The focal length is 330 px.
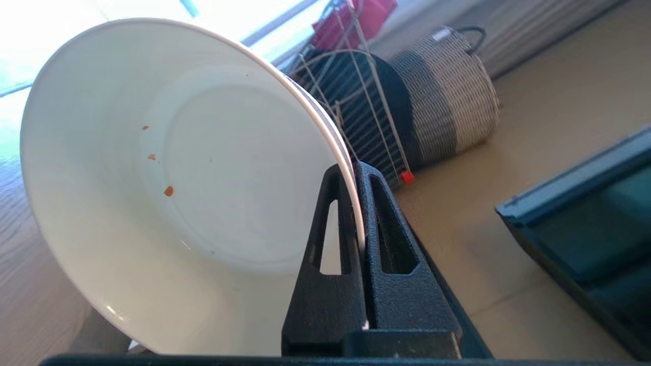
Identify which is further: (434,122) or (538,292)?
(434,122)

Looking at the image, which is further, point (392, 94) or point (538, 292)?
point (392, 94)

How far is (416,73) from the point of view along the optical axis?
3.251ft

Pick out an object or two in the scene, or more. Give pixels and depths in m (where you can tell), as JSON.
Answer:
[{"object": "dish", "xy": [178, 178]}, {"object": "basket", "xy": [447, 97], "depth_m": 0.987}]

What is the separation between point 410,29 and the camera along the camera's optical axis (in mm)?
1022

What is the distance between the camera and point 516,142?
3.332ft

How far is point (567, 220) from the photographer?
67.6 cm

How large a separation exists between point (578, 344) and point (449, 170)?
606 millimetres

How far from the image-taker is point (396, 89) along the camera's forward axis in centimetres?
94.1

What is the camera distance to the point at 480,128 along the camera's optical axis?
1.02m

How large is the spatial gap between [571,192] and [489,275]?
25.7 cm

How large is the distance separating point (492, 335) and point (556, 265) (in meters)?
0.20

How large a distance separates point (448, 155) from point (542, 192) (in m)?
0.38

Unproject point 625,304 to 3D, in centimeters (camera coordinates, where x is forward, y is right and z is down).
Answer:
(53.2, 48.9, 19.5)

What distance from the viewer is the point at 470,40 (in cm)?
108.3

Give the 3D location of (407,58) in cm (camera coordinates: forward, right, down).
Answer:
(102.0, 25.2, -39.7)

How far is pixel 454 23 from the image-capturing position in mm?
1055
